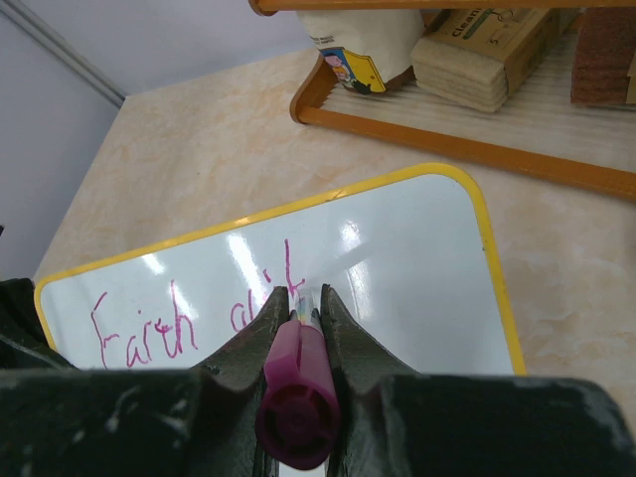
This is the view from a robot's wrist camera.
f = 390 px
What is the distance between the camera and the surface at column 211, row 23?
64 cm
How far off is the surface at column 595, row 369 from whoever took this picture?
28 cm
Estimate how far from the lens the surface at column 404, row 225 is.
20 cm
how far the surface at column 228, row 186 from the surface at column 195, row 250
32 cm
